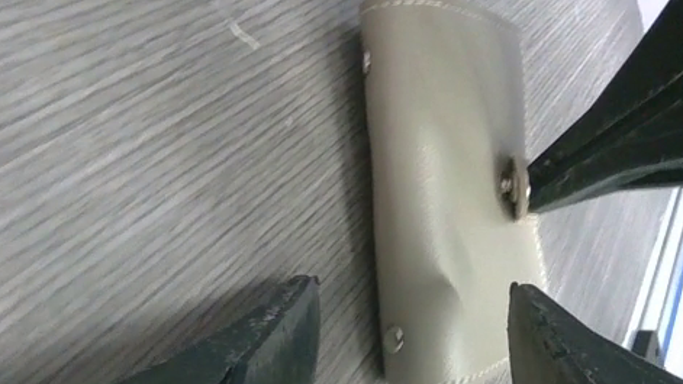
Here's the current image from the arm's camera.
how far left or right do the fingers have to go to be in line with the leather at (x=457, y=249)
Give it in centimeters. right: 1.2
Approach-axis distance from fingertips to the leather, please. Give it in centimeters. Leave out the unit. 2.0
